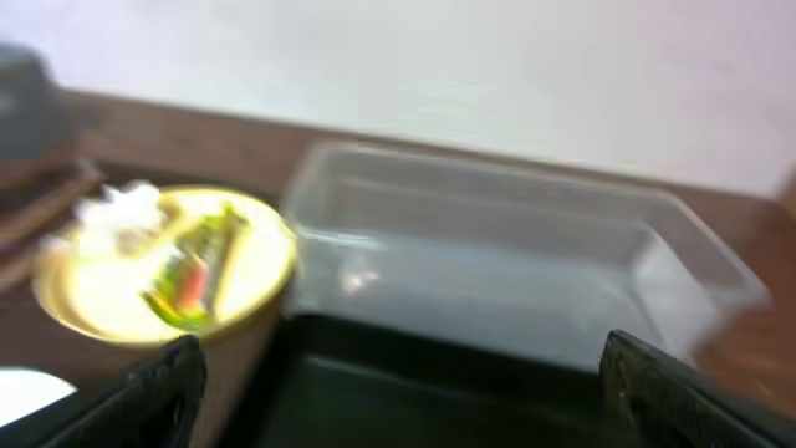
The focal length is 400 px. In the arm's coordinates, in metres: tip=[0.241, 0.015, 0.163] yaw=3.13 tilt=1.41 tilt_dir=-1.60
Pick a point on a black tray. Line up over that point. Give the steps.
Black tray: at (361, 385)
Where the gripper would land: below the picture
Error right in the picture ~ -0.007 m
Error up in the picture ~ 0.110 m
Picture right, in the arm's axes = (cos(yaw), sin(yaw)) = (cos(3.13), sin(3.13)) = (-1.000, 0.012)
Picture up, in the arm's axes = (-sin(yaw), cos(yaw)) = (-0.012, -1.000)
Move = error right * picture right + error up * picture up = -0.007 * (-1.000, 0.012) + 0.110 * (-0.012, -1.000) = (0.006, -0.110) m
New position = tip + move = (0.241, 0.015) + (0.006, -0.110) = (0.247, -0.095) m
Distance to move = sqrt(0.006**2 + (-0.110)**2) = 0.110 m
Lined up before moving (within 0.02 m)? 0.110 >= 0.02, so no
